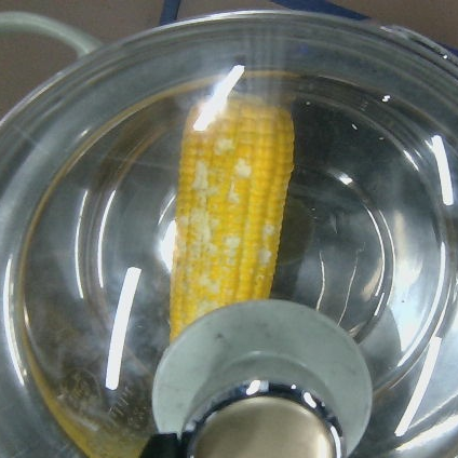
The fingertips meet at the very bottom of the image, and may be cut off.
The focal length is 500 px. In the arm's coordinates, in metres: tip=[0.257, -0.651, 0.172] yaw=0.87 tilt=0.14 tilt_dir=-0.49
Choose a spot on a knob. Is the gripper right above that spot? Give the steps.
Knob: at (263, 453)
Going straight down, the gripper lands at: (329, 440)
Gap right in the image ≈ -0.020 m
Gap up in the image ≈ 0.011 m (measured in the arm's xy plane; from this camera angle, the point appears below the landing spot)
Image right, in the arm's axes = (cos(yaw), sin(yaw)) = (cos(0.87), sin(0.87)) = (0.645, 0.764)
Image up, in the arm's axes = (-sin(yaw), cos(yaw)) = (-0.764, 0.645)
Move = gap right × image right + gap up × image up = -0.020 × (0.645, 0.764) + 0.011 × (-0.764, 0.645) = (-0.021, -0.008) m
Goal = tip + move = (0.257, -0.651) + (-0.021, -0.008) = (0.236, -0.659) m
Length of the move = √((-0.021)² + (-0.008)²) = 0.022 m
Lined up (within 0.02 m)? 0.022 ≥ 0.02, so no
